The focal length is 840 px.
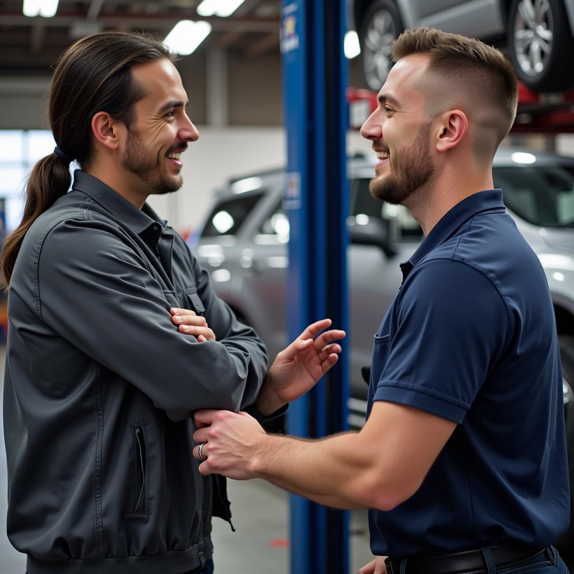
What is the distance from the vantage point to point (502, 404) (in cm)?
146

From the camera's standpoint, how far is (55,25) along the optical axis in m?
13.8

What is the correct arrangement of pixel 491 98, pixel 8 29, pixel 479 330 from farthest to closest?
pixel 8 29 > pixel 491 98 > pixel 479 330

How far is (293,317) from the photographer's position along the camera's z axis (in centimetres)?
340

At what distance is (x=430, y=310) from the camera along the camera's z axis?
1.36 meters

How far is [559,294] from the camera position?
387 centimetres

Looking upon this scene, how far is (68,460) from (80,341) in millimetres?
246

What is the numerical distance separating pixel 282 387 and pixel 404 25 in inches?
135

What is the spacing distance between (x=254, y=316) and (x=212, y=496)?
14.0 feet

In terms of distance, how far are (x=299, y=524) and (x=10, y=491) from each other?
1.75 metres

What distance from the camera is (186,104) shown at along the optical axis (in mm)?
2057

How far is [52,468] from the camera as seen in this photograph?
1.70 m

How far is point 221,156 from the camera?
55.0ft

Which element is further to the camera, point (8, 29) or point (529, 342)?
point (8, 29)

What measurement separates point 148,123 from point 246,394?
2.17 feet

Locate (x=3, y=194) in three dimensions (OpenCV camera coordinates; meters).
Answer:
(-5.94, -1.94, 17.58)

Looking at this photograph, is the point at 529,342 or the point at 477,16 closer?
the point at 529,342

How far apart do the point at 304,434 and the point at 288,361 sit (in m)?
1.33

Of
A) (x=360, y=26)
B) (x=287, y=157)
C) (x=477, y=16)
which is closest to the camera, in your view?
(x=287, y=157)

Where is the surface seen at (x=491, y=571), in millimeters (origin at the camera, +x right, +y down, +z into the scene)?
(360, 500, 1475)

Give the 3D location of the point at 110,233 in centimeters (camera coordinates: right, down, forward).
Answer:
(-37, -11, 176)

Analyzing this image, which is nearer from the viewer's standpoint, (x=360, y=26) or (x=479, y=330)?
(x=479, y=330)

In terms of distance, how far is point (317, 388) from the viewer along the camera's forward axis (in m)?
3.31
